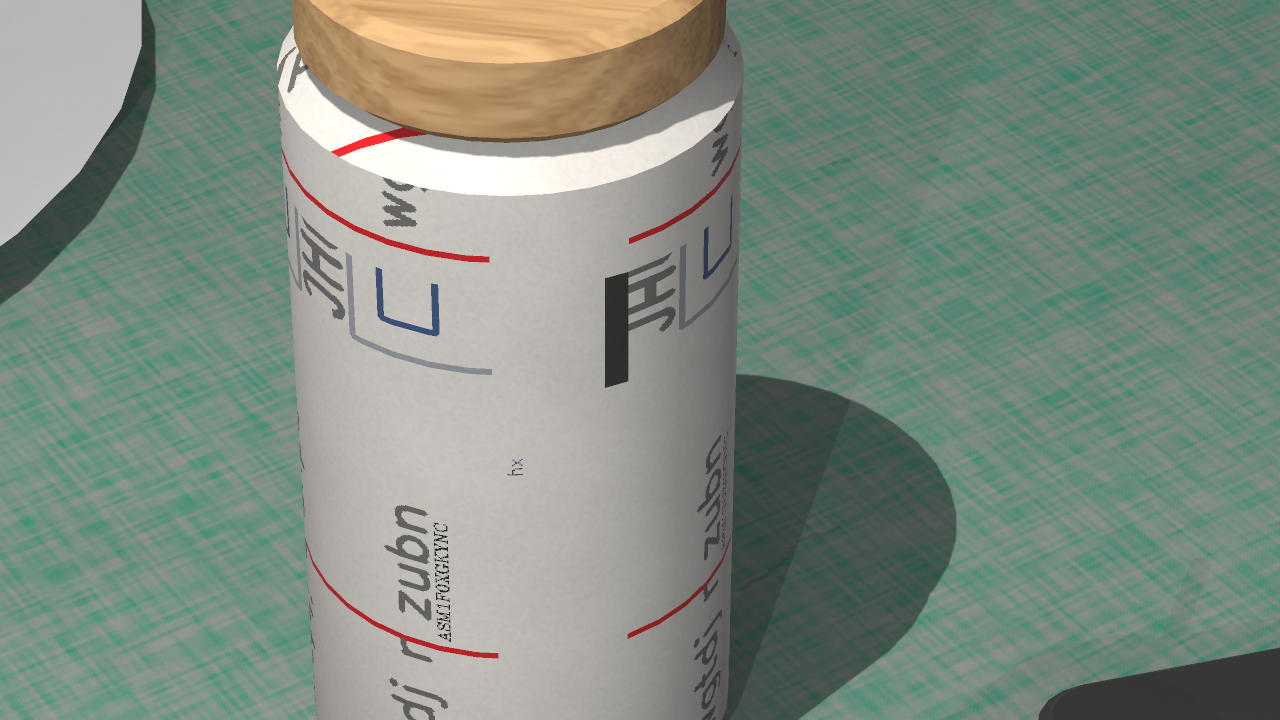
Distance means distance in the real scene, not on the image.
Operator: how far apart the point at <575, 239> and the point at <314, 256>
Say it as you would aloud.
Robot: thirty-eight millimetres
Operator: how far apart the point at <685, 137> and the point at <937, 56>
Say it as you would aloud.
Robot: two hundred thirty-seven millimetres
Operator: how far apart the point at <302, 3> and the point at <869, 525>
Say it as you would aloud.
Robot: one hundred sixty-three millimetres
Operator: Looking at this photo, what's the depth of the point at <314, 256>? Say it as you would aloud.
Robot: five hundred thirteen millimetres
